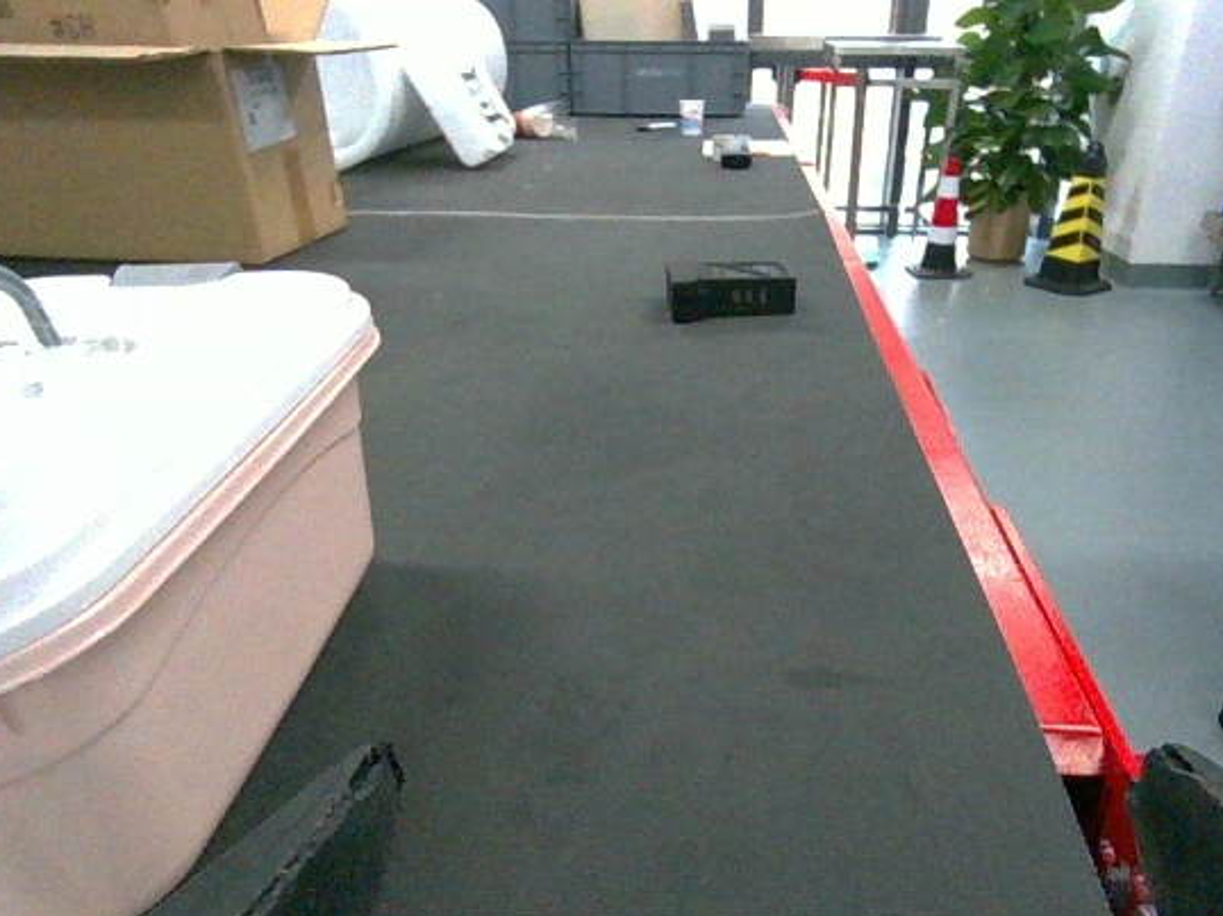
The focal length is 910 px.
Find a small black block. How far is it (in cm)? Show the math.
Location: (730, 289)
Endpoints: (667, 293), (796, 293)
Apparent size = 796 - 667 = 129 px
True size: about 14.2 cm
Depth = focal length * true size / apparent size = 910 * 14.2 / 129 = 100.2 cm
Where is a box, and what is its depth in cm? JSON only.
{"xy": [185, 635], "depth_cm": 31.0}
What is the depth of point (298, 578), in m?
0.41
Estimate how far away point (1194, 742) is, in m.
1.62
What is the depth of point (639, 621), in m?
0.49
